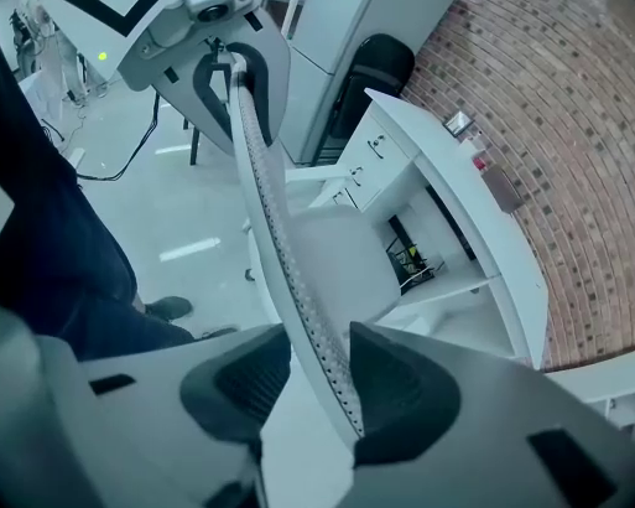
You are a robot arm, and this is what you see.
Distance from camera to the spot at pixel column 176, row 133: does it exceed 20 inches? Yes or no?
Yes
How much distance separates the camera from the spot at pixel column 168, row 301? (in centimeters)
66.6 centimeters
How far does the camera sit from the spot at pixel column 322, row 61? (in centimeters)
64.5 centimeters
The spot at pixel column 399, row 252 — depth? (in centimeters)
124.0 centimeters
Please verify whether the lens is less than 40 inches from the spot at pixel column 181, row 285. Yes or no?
Yes
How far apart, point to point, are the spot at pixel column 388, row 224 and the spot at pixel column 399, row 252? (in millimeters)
231 millimeters
